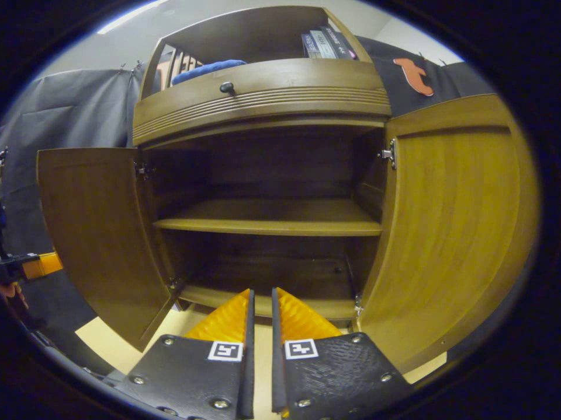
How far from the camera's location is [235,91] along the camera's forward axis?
0.27m

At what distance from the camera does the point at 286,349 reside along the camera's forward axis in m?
0.06

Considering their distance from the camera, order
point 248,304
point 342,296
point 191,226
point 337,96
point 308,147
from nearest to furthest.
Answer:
point 248,304 → point 337,96 → point 191,226 → point 342,296 → point 308,147

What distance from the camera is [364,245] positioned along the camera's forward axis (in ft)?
1.53

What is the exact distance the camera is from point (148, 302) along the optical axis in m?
0.33

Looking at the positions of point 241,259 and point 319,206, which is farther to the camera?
point 241,259

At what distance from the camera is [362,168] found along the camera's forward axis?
48.6cm

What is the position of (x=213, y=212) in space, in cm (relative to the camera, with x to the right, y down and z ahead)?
(-18.2, 0.6, 48.4)

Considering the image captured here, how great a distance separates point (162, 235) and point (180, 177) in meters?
0.21

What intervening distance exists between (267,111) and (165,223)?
1.216 feet

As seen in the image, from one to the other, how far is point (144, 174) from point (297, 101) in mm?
387

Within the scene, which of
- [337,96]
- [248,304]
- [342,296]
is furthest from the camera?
[342,296]

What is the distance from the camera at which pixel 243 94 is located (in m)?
0.27

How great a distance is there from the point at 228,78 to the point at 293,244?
679 mm

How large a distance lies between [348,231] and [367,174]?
0.662ft

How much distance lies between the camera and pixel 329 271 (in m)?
0.64

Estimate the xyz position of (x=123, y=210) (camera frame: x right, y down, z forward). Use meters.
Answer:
(-0.334, -0.002, 0.297)

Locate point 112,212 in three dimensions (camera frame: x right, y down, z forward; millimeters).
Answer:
(-336, 2, 266)

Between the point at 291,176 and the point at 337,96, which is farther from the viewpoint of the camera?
the point at 291,176

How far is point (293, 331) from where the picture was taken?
0.08m

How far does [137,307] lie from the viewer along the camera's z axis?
28.9 cm

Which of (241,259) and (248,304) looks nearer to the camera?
(248,304)

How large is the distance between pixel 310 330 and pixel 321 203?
0.50 meters
